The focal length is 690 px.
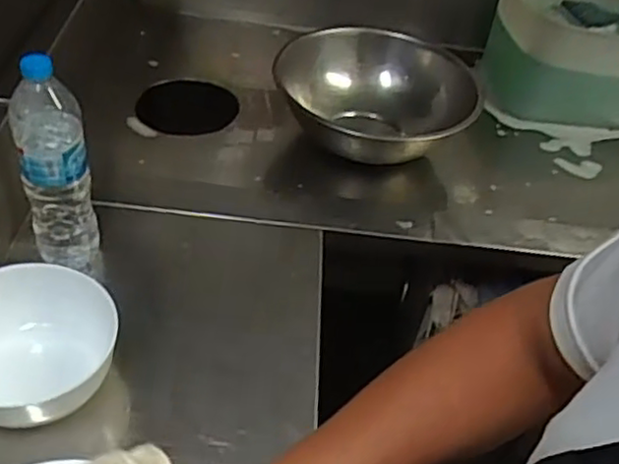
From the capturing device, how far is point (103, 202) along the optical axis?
956 mm

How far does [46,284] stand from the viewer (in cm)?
76.5

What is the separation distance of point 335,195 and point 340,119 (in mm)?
230

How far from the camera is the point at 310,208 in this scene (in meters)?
1.040

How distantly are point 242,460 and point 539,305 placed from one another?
1.202 ft

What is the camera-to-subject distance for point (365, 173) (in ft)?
3.795

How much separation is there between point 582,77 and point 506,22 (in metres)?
0.180

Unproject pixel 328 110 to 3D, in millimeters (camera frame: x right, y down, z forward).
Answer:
(32, -214, 1232)

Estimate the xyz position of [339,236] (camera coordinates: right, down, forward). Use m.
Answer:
(0.042, 0.007, 1.001)

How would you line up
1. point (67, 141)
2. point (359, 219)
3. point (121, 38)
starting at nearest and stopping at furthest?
point (67, 141) < point (359, 219) < point (121, 38)

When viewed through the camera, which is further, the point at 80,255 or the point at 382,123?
the point at 382,123

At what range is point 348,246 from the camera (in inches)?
39.57

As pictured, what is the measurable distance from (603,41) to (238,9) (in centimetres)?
74.4

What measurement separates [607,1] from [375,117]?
610 millimetres

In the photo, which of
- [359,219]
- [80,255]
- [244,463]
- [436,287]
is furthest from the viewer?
[436,287]

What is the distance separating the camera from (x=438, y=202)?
1.176 meters

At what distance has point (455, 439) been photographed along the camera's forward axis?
1.466 ft

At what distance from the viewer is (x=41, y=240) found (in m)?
0.847

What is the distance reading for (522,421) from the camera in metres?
0.455

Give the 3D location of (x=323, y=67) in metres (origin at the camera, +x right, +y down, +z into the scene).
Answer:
(0.023, -0.289, 1.227)

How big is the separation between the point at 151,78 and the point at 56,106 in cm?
63.7

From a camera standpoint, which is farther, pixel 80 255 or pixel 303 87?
pixel 303 87

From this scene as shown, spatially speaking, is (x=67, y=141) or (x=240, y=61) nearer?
(x=67, y=141)
